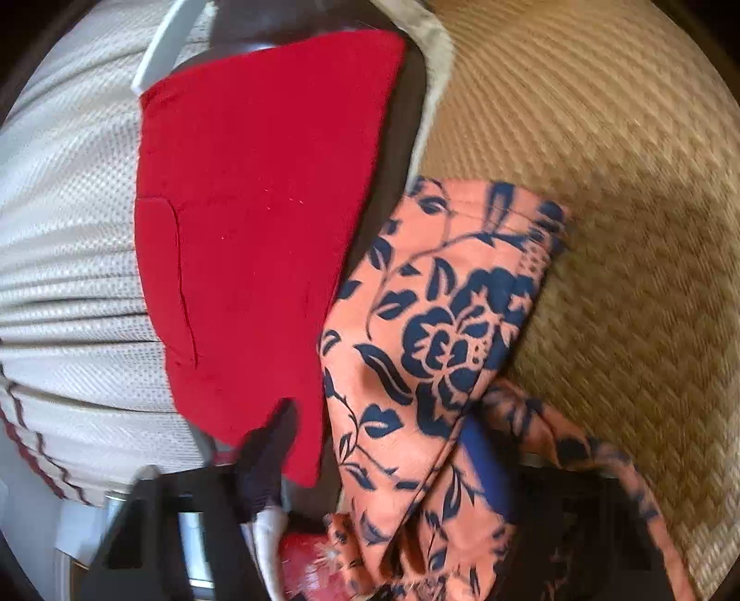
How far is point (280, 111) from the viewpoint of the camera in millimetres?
264

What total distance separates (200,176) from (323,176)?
0.215 metres

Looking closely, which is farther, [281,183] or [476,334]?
[281,183]

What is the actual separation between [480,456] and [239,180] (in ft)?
1.293

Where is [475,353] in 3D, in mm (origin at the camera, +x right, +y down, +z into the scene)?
(34, 11, 93)

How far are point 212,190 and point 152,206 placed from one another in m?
0.188

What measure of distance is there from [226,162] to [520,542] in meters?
0.446

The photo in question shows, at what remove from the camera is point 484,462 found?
0.071 metres

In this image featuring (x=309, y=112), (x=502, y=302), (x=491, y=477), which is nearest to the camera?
(x=491, y=477)

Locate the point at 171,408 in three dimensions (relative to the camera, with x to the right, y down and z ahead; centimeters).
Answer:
(-82.5, 34.9, 91.3)

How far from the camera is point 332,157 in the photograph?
0.278 meters

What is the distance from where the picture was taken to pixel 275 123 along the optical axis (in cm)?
27.2

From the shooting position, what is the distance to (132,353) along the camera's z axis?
0.769 metres

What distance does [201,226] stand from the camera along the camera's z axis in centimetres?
36.3

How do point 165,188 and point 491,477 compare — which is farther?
point 165,188

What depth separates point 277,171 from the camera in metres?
0.299

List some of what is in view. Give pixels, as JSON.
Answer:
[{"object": "pale textured curtain", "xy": [70, 231]}]

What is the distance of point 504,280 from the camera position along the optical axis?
8.7 centimetres
